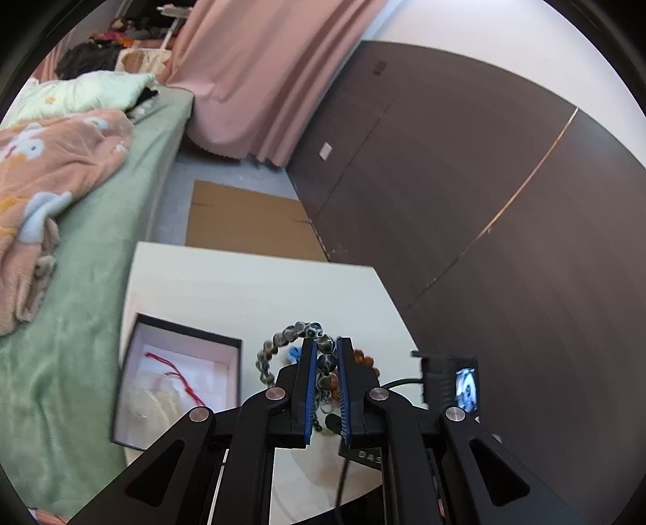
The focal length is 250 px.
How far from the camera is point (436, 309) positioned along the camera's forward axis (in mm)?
733

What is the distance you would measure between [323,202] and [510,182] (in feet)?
3.098

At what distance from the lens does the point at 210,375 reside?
220 mm

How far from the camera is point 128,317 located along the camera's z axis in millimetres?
207

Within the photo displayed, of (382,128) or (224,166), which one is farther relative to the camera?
(224,166)

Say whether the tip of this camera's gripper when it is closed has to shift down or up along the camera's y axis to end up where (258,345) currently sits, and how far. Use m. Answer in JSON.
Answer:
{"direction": "down", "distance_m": 0.040}

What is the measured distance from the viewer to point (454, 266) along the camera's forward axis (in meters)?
0.690

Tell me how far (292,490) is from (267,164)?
187.2 centimetres

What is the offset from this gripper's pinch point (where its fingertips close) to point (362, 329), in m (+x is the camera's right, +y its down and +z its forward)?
(0.058, 0.040, 0.248)

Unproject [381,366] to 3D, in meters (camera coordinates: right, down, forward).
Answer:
(0.083, 0.126, 0.344)

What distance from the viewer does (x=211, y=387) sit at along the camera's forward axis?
0.698 ft

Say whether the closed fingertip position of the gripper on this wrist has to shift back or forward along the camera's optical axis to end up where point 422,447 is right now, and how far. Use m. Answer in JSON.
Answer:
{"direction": "back", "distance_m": 0.081}

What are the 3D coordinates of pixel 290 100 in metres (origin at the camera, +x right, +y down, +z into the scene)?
(-0.211, -1.101, 1.219)

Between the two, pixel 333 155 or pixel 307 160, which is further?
pixel 307 160

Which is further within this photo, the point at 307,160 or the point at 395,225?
the point at 307,160

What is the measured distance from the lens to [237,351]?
0.669 ft

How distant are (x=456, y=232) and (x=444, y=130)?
1.273 feet

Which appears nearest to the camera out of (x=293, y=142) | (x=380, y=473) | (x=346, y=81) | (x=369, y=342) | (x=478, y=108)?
(x=380, y=473)

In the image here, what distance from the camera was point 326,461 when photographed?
0.703 ft

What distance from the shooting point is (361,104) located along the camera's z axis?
1054 millimetres

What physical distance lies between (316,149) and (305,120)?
0.243 m

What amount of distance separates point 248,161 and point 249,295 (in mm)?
1583

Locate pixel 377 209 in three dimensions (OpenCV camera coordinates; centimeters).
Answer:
(21.4, -28.8, 96.5)

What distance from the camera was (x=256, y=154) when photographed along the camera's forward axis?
1.490 metres

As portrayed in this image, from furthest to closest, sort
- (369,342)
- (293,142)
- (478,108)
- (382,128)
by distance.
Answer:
(293,142), (382,128), (478,108), (369,342)

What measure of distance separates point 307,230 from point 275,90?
876 millimetres

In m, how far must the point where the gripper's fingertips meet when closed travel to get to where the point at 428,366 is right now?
0.102
